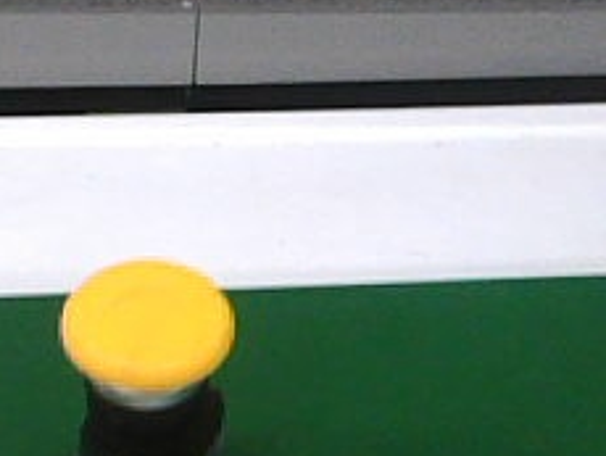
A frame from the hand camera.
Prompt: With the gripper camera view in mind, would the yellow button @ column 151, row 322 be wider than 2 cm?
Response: yes

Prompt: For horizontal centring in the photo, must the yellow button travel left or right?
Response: right

